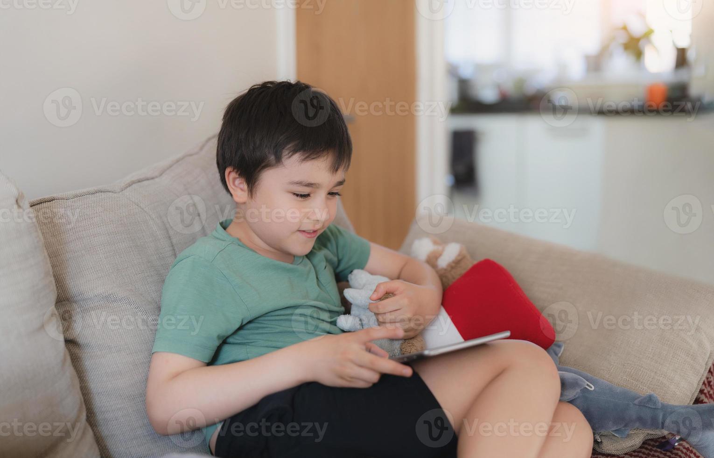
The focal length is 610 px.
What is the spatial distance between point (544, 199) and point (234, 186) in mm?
3067

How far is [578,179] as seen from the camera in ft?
11.4

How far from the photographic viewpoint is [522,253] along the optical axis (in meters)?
1.31

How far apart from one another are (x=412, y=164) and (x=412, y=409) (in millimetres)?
2270

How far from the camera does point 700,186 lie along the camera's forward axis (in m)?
2.74

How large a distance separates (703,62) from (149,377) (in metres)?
3.12

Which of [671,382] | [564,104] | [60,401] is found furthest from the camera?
[564,104]

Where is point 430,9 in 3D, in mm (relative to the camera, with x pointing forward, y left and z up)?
(3000, -364, 1086)

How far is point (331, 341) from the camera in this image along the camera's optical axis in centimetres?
84

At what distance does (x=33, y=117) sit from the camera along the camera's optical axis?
1211mm

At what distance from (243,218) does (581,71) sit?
11.7ft

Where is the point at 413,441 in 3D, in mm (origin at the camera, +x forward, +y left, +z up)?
(832, -77, -291)

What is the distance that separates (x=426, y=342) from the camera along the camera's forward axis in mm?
1104

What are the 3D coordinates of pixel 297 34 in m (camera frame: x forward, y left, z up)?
(2.28, 0.22, 0.73)

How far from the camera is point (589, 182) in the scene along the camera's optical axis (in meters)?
3.42

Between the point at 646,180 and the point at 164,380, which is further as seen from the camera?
the point at 646,180

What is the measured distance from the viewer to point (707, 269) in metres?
2.72

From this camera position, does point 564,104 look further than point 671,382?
Yes

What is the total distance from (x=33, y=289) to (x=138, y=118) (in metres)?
0.81

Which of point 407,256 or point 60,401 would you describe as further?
point 407,256

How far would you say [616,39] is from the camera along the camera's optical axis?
372cm

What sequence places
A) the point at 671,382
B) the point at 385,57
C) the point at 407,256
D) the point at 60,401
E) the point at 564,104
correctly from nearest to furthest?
the point at 60,401, the point at 671,382, the point at 407,256, the point at 385,57, the point at 564,104

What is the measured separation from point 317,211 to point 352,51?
178 centimetres
